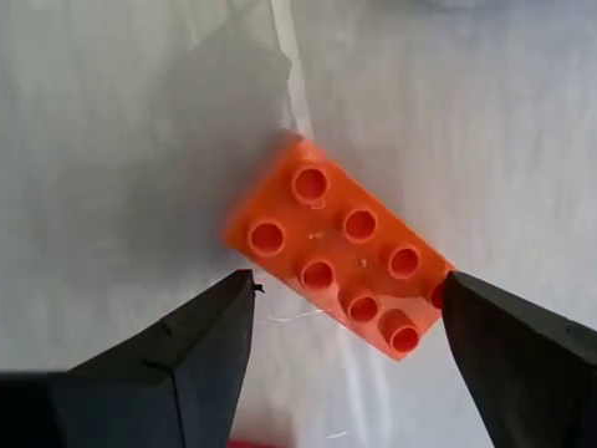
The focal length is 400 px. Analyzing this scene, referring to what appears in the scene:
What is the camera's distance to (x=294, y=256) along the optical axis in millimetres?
97

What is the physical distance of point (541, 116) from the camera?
0.381 ft

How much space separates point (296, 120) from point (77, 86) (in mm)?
53

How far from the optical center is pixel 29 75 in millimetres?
92

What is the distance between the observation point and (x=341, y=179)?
0.094 meters

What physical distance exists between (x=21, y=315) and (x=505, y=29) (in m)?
0.151

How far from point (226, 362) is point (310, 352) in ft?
0.159

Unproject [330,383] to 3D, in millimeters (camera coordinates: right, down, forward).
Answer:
(10, 52, 130)

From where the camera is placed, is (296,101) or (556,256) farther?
(556,256)

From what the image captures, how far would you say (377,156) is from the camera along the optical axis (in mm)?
112

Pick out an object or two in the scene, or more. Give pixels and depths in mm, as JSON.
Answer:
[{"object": "orange two-by-four block", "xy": [340, 260], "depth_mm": 99}]

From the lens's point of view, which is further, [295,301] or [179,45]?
[295,301]

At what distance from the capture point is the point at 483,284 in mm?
93

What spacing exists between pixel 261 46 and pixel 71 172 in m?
0.056

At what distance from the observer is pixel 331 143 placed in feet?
0.356

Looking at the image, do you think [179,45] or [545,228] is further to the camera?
[545,228]

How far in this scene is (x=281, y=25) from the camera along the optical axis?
0.098m

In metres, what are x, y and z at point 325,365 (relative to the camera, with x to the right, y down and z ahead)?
(0.008, 0.045, 0.128)
